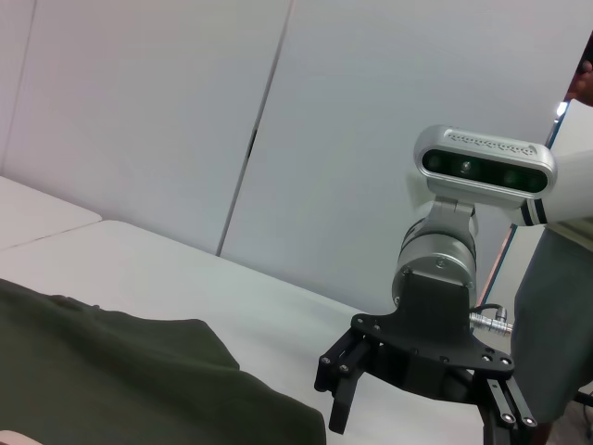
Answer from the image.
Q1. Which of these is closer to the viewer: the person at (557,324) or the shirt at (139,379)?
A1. shirt

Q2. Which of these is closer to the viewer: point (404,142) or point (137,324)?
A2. point (137,324)

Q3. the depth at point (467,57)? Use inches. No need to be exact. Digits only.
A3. 30

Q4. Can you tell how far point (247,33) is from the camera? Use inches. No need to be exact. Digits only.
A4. 31

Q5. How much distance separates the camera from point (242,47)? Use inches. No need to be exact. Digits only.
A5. 32

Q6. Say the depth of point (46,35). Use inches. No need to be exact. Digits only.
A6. 34

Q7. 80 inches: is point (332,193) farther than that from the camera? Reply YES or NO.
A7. NO

